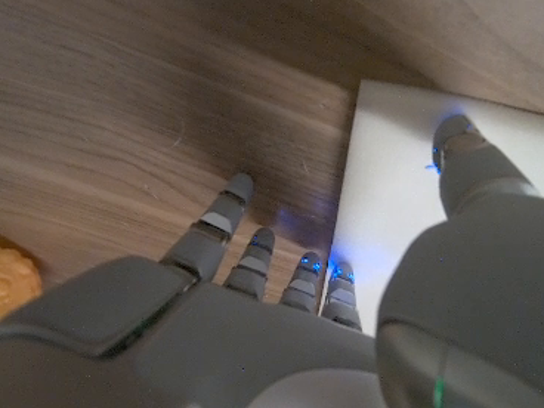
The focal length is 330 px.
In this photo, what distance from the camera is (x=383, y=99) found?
0.136 m

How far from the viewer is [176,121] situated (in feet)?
0.607

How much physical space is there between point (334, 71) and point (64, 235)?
270 millimetres

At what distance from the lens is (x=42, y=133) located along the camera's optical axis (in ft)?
0.728

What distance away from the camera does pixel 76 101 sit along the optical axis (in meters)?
0.195

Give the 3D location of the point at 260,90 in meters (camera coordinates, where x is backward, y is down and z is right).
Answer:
(-0.157, -0.047, -0.004)

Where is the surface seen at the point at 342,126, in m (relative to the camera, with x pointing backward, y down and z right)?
(-0.155, -0.034, 0.034)

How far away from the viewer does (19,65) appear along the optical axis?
190 mm

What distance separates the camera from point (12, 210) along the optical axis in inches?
11.69

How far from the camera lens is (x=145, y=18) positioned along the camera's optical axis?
15.1 cm

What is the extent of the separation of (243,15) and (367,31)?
49mm

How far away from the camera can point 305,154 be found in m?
0.173

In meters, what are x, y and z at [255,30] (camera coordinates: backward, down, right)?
(-0.139, -0.064, -0.006)

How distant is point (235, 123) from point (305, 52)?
0.051 metres

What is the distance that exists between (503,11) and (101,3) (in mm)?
156

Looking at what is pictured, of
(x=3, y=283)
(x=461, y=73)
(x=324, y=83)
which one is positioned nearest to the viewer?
(x=461, y=73)

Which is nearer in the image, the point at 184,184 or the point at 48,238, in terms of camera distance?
the point at 184,184

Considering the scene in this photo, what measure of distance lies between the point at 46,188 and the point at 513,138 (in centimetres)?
29.2

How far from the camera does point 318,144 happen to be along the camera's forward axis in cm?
16.6

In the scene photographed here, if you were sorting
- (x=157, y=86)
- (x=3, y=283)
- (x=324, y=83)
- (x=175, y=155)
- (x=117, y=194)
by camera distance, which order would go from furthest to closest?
(x=3, y=283) > (x=117, y=194) > (x=175, y=155) > (x=157, y=86) > (x=324, y=83)

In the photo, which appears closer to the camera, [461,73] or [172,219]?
[461,73]

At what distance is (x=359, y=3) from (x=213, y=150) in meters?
0.103

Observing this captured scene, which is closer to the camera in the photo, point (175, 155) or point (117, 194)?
point (175, 155)
